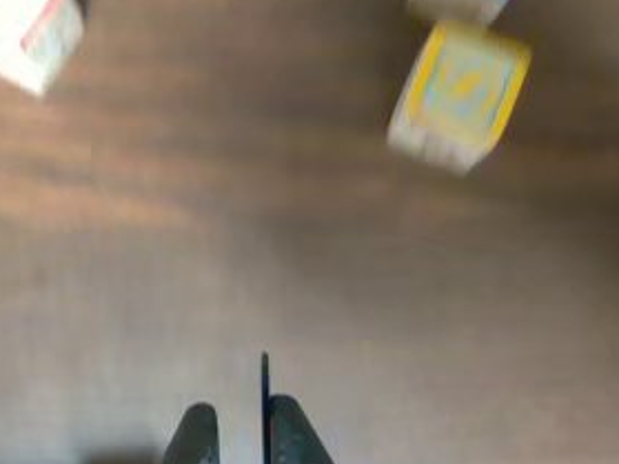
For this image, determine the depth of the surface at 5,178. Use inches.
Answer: 9.3
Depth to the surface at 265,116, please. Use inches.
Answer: 9.7
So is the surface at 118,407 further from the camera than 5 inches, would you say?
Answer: Yep.
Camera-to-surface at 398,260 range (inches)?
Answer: 9.5
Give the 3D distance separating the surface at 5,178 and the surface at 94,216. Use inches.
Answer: 1.3
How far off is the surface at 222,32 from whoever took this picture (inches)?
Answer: 9.8
